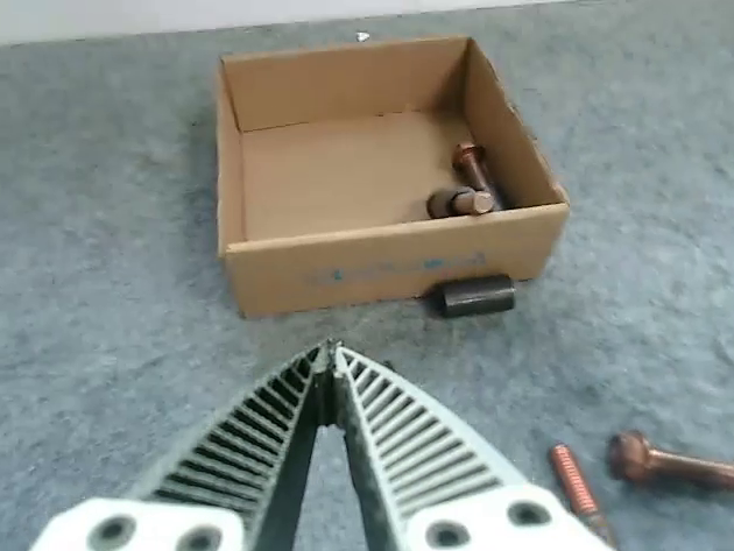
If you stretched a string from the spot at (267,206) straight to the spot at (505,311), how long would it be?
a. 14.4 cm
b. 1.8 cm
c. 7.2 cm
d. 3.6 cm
a.

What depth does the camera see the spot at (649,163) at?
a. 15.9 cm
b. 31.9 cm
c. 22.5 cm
b.

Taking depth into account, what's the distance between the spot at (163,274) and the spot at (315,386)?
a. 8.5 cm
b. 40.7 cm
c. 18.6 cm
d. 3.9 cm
c.

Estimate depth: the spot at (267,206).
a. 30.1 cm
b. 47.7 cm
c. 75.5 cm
a.

